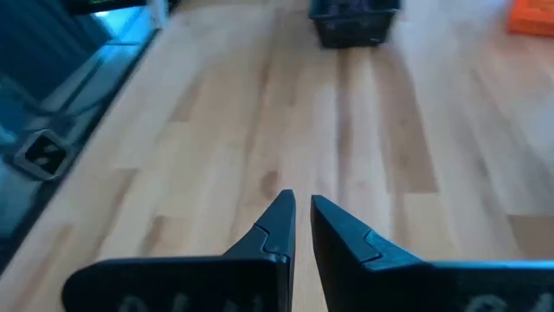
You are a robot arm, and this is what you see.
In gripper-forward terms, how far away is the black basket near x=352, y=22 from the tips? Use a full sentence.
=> Measured along the approach axis, the fingertips are short of the black basket near x=352, y=22 by 11.3 in.
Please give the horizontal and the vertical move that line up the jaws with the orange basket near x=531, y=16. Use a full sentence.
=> Lining up the fingers on the orange basket near x=531, y=16 means moving them 10.8 in right and 3.7 in up.
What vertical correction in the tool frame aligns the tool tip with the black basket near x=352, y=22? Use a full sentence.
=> The gripper's vertical error to the black basket near x=352, y=22, expressed in its own frame, is 3.5 in up.
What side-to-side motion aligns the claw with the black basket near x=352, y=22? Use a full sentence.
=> Compared with the fingertips, the black basket near x=352, y=22 sits off to the side by 3.0 in right.
